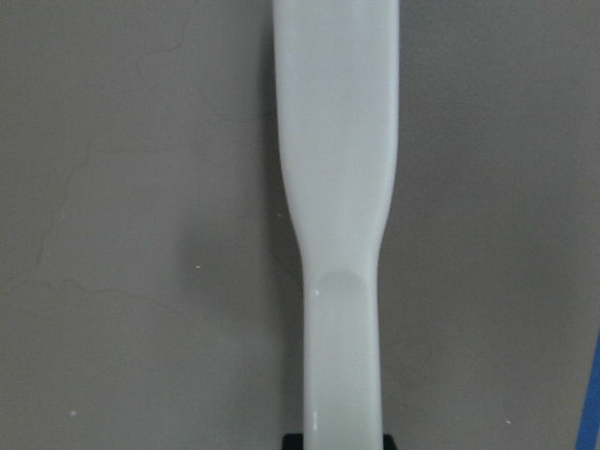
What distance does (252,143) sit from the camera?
21.0 centimetres

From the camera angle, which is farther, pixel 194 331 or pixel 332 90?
pixel 194 331

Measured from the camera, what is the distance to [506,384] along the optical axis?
214mm

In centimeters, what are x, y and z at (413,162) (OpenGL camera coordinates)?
(5.4, 2.9, -20.9)

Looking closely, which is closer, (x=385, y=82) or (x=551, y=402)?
(x=385, y=82)

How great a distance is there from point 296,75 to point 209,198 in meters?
0.09

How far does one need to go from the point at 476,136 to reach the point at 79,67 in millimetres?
195

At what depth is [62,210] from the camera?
0.21m

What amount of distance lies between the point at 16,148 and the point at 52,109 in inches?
1.04

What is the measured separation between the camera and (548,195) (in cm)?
20.9

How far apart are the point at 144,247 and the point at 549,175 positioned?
200 mm

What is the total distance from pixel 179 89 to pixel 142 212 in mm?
62

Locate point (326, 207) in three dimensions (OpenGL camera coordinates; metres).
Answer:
(0.009, 0.005, -0.147)

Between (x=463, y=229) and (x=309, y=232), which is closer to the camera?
(x=309, y=232)

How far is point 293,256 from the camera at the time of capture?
213mm

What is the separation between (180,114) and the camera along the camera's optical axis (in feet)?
0.69

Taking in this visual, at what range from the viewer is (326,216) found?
5.78 inches

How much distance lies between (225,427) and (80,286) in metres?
0.10

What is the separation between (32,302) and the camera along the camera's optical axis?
8.53 inches

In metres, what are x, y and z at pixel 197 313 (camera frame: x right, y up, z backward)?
(-0.052, -0.045, -0.215)

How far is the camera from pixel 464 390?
215 mm
